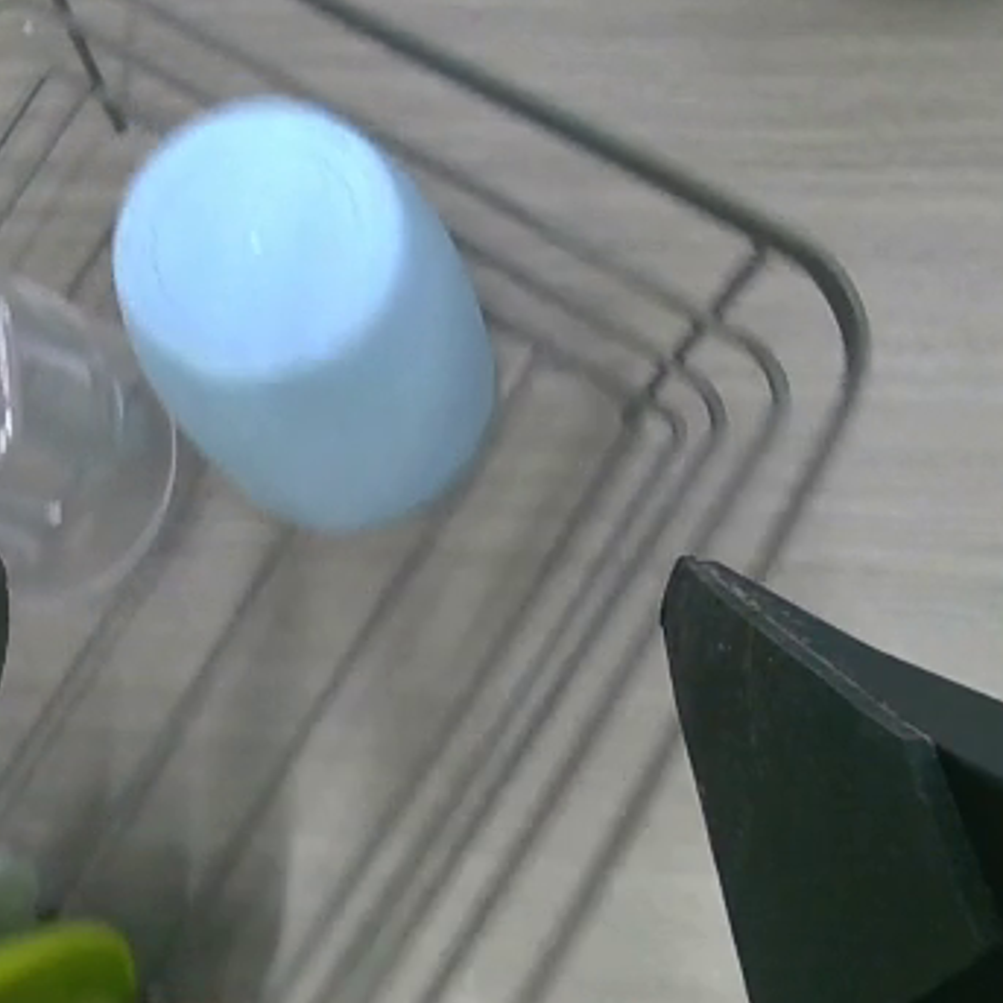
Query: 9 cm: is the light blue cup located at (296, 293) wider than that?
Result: No.
